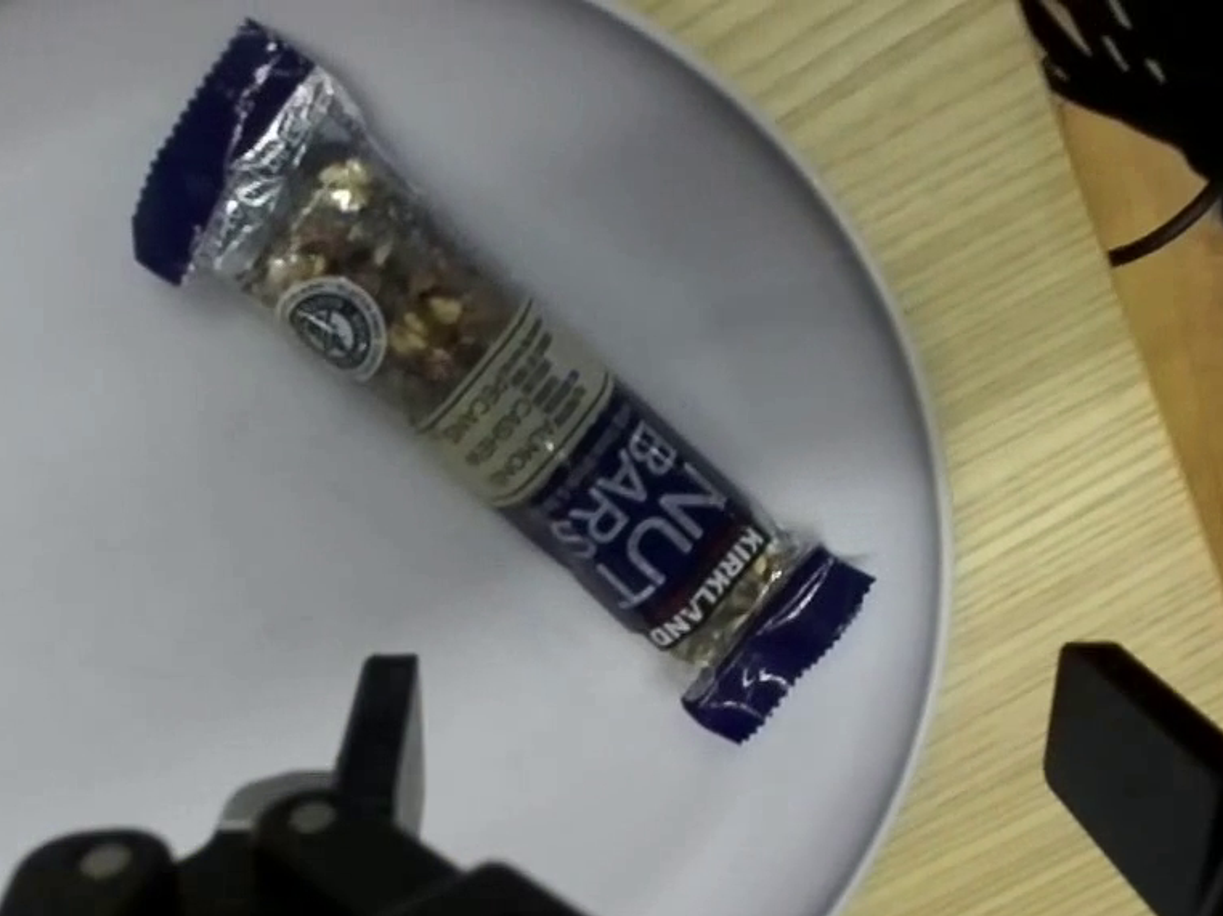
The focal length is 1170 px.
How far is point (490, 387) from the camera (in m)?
0.212
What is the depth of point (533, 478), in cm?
21.8
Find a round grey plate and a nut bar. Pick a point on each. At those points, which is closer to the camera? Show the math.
Round grey plate: at (10, 543), depth ≈ 23.0 cm
Nut bar: at (281, 206), depth ≈ 20.4 cm
Compare the depths: 20.4 < 23.0
Closer: nut bar
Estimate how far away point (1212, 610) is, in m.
0.272
